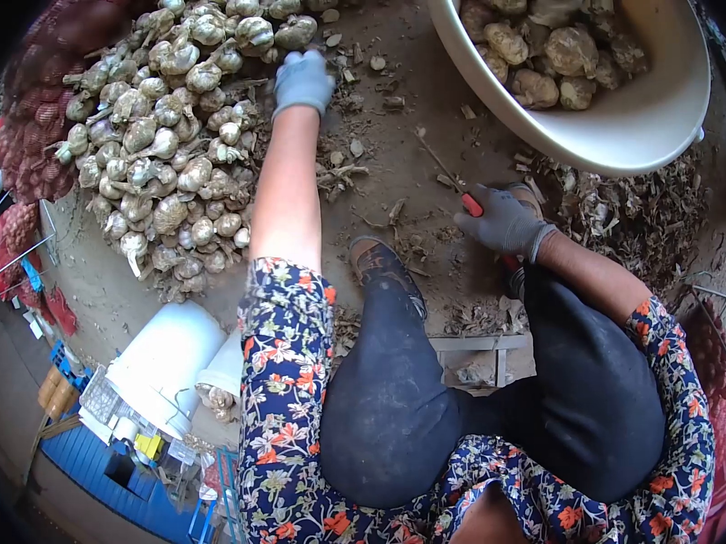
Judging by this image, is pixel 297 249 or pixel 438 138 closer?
pixel 297 249

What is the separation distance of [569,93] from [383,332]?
1.244 ft

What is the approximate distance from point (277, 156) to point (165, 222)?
0.279 metres

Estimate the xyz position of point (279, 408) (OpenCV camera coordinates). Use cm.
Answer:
(-6.0, 9.7, 17.6)

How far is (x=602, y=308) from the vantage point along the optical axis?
21.8 cm

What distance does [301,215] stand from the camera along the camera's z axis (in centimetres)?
26.2

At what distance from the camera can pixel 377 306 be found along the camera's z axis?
0.369 m

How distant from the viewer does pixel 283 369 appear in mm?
195

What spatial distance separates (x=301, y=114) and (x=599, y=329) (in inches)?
15.24

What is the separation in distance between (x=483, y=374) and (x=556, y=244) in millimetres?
568

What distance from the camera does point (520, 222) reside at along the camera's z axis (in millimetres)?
277

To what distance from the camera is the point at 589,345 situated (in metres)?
0.183

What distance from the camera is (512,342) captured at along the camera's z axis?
0.581 meters

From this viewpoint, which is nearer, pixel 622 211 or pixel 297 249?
pixel 297 249

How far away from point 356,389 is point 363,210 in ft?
1.135

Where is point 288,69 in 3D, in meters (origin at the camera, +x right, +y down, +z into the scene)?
(-0.101, -0.267, 0.287)

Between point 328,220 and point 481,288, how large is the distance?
33.7 cm

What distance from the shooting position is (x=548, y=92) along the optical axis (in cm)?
22.3

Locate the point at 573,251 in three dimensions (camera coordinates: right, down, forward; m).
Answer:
(0.230, -0.025, 0.243)

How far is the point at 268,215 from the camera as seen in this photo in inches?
10.08
